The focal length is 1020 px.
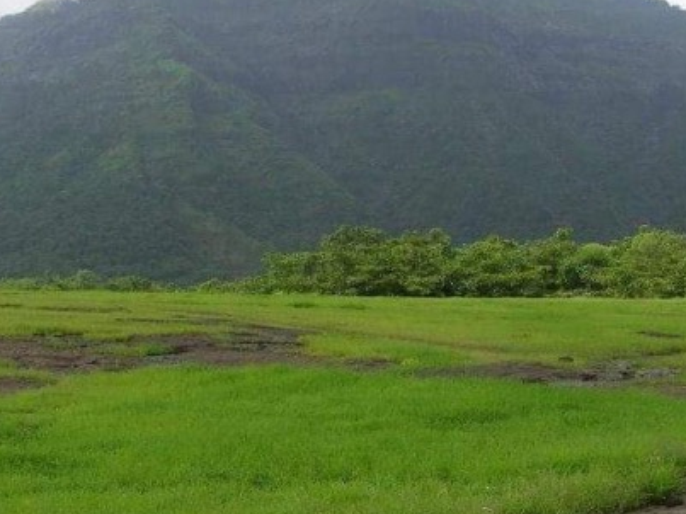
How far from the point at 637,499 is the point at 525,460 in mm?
1909

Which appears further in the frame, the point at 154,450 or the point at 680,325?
the point at 680,325

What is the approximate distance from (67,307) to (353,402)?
24180 millimetres

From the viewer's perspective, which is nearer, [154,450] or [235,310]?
[154,450]

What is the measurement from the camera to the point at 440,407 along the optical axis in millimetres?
17160

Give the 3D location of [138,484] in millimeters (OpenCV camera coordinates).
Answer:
(-2527, 2805, 12675)

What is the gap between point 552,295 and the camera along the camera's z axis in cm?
6061

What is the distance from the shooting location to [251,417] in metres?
16.7

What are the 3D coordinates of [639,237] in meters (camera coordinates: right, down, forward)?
(19.03, -1.27, 66.13)

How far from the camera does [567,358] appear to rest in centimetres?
2637

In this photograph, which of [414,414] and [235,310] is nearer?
[414,414]

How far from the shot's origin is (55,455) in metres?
14.2

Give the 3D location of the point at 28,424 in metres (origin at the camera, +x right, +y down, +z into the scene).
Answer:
(-5.07, 2.69, 16.42)

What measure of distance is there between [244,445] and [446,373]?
8646 mm

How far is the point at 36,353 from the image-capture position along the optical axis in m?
26.8

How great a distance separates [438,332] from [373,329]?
6.89ft

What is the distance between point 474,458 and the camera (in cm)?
1367

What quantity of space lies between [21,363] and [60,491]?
44.2 ft

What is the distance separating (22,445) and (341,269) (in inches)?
1931

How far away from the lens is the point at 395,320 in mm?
36001

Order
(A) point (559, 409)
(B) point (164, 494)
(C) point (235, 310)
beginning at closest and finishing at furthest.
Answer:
(B) point (164, 494)
(A) point (559, 409)
(C) point (235, 310)

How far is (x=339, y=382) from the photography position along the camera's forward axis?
20028mm

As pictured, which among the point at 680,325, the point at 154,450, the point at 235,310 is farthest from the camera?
the point at 235,310
